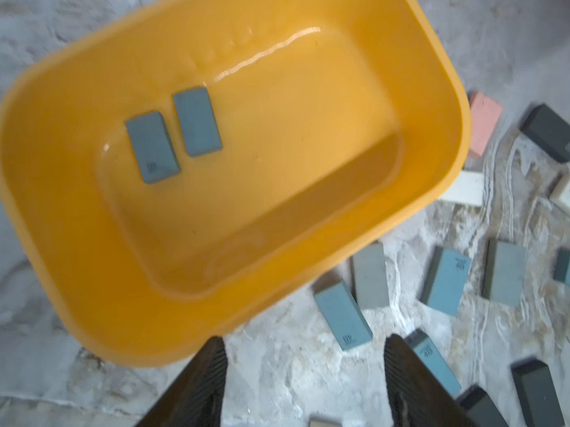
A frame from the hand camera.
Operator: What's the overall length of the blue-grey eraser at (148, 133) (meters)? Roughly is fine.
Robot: It measures roughly 0.05 m.
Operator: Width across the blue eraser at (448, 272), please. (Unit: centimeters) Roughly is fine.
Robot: 3 cm, roughly.
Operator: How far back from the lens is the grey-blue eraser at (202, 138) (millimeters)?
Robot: 192 mm from the camera.
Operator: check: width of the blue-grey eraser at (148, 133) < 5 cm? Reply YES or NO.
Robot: YES
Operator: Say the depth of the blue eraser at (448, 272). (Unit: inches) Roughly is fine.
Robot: I'd say 8 in.
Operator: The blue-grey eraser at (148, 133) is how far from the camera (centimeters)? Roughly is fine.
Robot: Somewhere near 19 cm.
